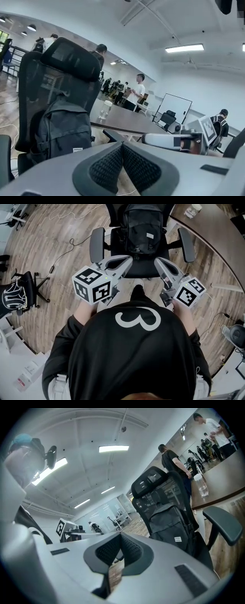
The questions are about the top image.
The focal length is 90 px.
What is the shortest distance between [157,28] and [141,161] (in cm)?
356.4

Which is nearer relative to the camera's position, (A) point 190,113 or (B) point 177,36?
(B) point 177,36

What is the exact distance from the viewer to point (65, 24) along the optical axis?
6.934 feet

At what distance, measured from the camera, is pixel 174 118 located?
2747 mm

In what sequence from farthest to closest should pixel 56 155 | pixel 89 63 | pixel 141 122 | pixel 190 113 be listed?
pixel 190 113
pixel 141 122
pixel 89 63
pixel 56 155

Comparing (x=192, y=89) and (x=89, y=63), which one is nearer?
(x=89, y=63)

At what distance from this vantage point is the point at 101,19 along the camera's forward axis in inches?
97.85

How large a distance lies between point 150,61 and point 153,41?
3.000 feet

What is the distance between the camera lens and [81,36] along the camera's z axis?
2492 mm

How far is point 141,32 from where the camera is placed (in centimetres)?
289.0

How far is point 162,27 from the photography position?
7.489 ft

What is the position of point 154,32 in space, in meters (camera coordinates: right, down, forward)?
(1.187, -2.368, 2.655)

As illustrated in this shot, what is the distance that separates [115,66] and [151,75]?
2102 mm

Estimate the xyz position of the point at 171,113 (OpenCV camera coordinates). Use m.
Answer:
(1.839, 0.577, 3.047)

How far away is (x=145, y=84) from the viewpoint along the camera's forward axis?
460.6cm

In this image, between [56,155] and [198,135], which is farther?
[56,155]

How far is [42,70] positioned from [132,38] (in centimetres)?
371.5

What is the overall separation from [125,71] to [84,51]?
15.171ft

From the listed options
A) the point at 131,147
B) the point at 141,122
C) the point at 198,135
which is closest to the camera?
the point at 131,147

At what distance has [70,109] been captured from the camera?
0.384 m

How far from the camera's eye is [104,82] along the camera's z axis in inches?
184.58

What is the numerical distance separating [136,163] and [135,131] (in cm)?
80.3

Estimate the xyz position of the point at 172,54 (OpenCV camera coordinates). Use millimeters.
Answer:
(2114, -1809, 3177)
